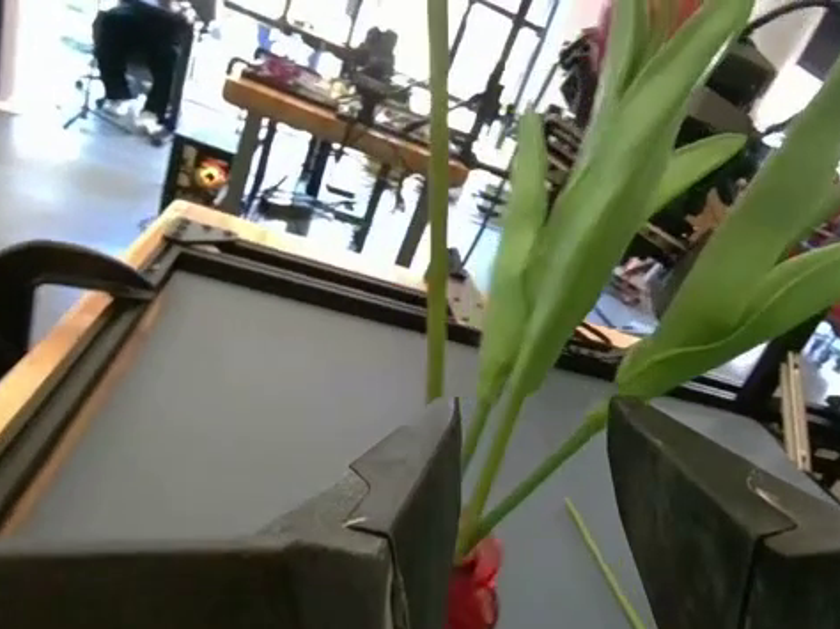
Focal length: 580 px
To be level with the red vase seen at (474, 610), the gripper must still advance 39 millimeters.
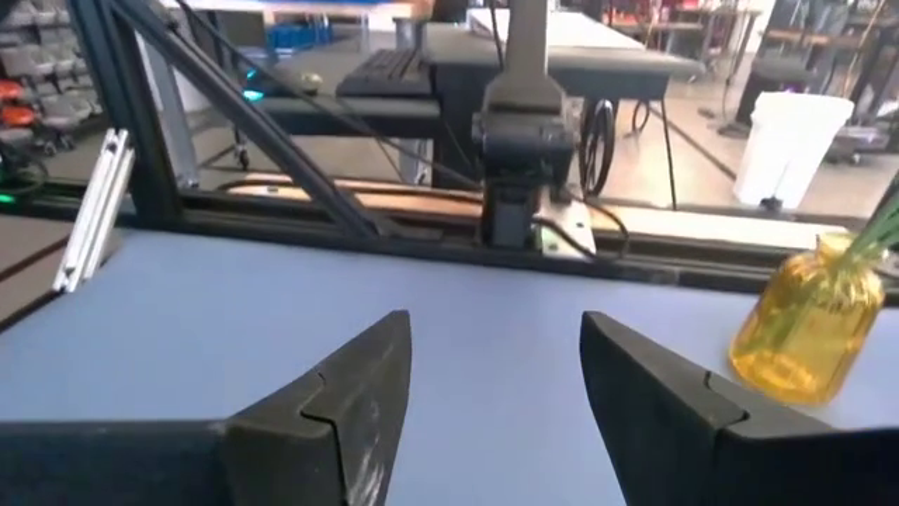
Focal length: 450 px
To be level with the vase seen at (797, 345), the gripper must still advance 156 millimeters.
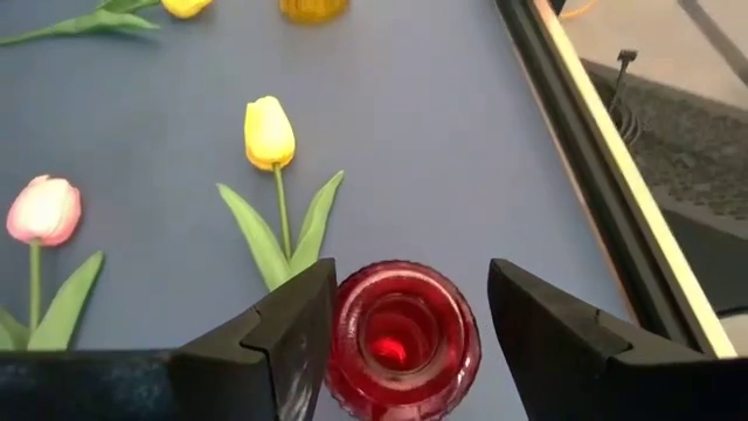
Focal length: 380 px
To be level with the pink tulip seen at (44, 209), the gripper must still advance 127 millimeters.
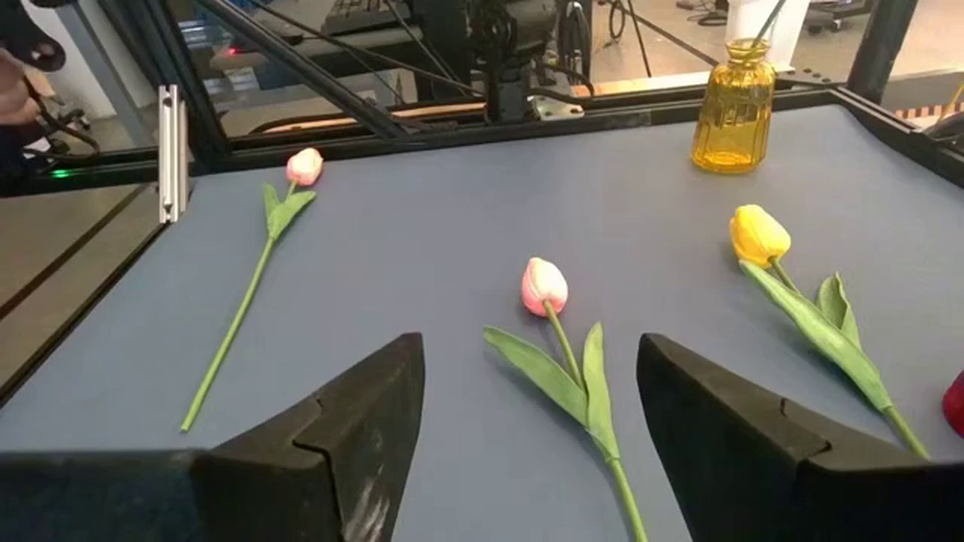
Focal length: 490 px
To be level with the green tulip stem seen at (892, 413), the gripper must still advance 111 millimeters.
